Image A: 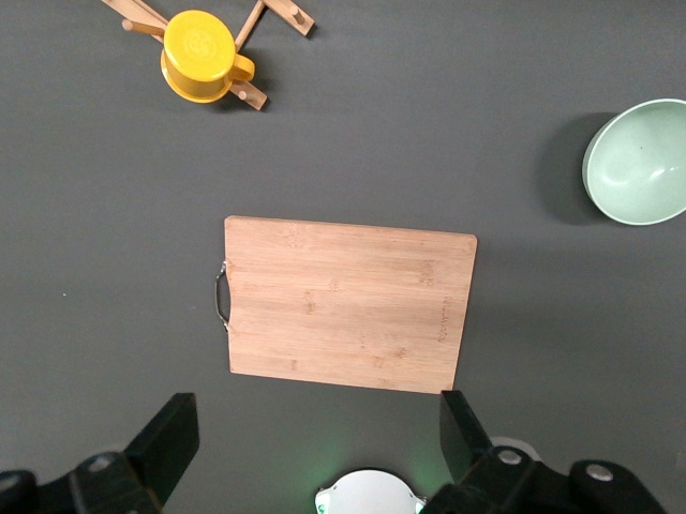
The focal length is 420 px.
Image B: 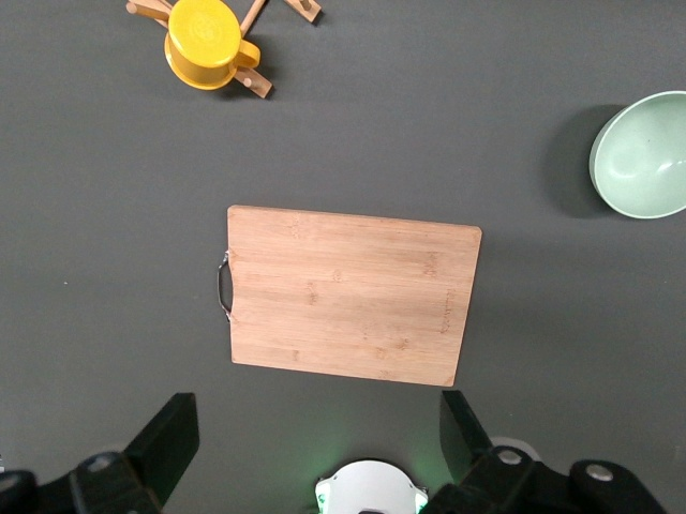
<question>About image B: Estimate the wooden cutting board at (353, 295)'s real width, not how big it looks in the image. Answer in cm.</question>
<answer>32.6 centimetres</answer>
